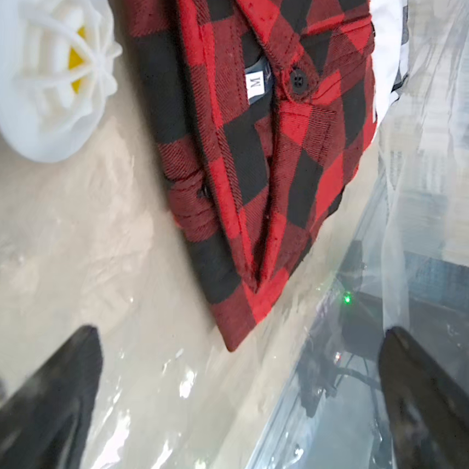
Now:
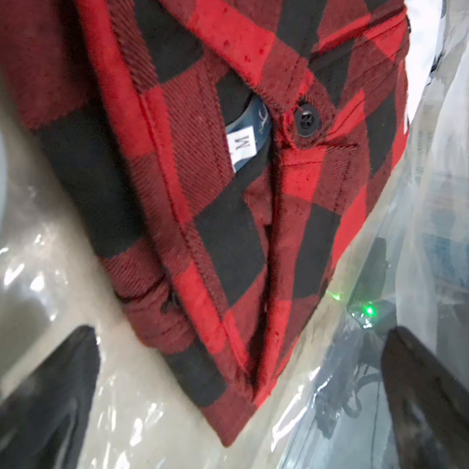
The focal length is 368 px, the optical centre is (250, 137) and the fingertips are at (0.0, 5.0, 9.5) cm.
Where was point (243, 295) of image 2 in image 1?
[252, 200]
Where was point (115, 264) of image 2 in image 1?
[170, 149]
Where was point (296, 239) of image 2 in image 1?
[290, 171]
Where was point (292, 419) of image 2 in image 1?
[278, 382]
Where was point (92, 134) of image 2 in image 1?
[168, 47]
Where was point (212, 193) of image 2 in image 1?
[235, 112]
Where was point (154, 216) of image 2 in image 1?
[201, 111]
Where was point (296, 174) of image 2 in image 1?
[290, 120]
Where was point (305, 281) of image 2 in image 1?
[296, 212]
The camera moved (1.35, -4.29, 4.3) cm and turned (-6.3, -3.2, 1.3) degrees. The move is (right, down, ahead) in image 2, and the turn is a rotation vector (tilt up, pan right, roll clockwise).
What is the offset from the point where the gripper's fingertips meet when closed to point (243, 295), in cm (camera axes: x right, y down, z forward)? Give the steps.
In image 1: (252, 200)
Lens distortion: small
Without the rotation = (252, 200) rotated by (6.3, 3.2, -1.3) degrees = (273, 159)
Parallax in y = 159 - 295 = -136 px
Pixels from centre = 159 - 137 = 22 px
Depth = (focal length * move down - pixels from centre * move ahead) / parallax = (368 * (-4.29) - 22 * 4.3) / (-136) = (-1578.72 - 94.6) / (-136) = -1673.32 / (-136) = 12.3 cm
Right of the camera ≈ -0.2 cm
Down from the camera ≈ 5.0 cm
Offset = (right, down, depth) - fingertips = (-0.2, 5.0, 12.3) - (0.0, 5.0, 9.5) = (-0.2, 0.0, 2.8) cm
Would closing now pinch that exact spot? no
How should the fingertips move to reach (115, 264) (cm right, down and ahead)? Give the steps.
In image 1: (170, 149)
Lens distortion: small
Without the rotation = (170, 149) rotated by (6.3, 3.2, -1.3) degrees = (191, 110)
Parallax in y = 110 - 264 = -154 px
Pixels from centre = 110 - 137 = -27 px
Depth = (focal length * move down - pixels from centre * move ahead) / parallax = (368 * (-4.29) - (-27) * 4.3) / (-154) = (-1578.72 - (-116.1)) / (-154) = -1462.62 / (-154) = 9.5 cm
Right of the camera ≈ -3.5 cm
Down from the camera ≈ 3.1 cm
Offset = (right, down, depth) - fingertips = (-3.5, 3.1, 9.5) - (0.0, 5.0, 9.5) = (-3.5, -1.9, 0.0) cm
Would closing now pinch that exact spot? no
